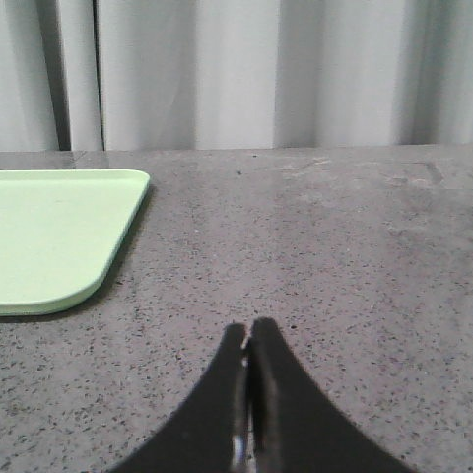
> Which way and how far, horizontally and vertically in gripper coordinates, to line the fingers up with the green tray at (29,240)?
The gripper should go 17.9 cm left and 7.7 cm down.
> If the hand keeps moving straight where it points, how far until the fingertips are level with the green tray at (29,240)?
About 26.0 cm.
